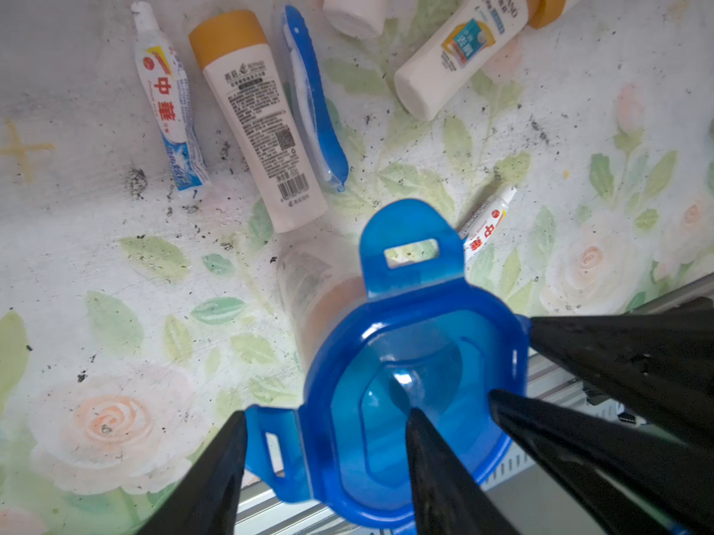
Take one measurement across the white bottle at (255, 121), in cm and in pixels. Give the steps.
Real size: about 3.7 cm
Opposite edges: (232, 132), (289, 108)
Apparent size = sqrt((289 - 232)^2 + (132 - 108)^2) = 62 px
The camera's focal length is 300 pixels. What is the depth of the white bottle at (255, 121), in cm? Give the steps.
Depth = focal length * real size / apparent size = 300 * 3.7 / 62 = 17.9 cm
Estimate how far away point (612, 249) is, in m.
0.319
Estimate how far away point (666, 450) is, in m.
0.063
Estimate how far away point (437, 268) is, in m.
0.090
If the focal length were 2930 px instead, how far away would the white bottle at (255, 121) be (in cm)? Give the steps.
Depth = focal length * real size / apparent size = 2930 * 3.7 / 62 = 174.9 cm
